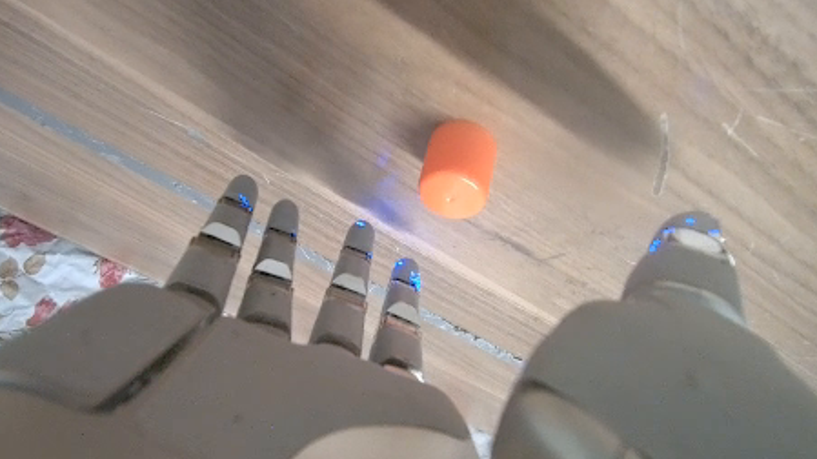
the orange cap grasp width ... 25 millimeters
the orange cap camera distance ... 143 millimeters
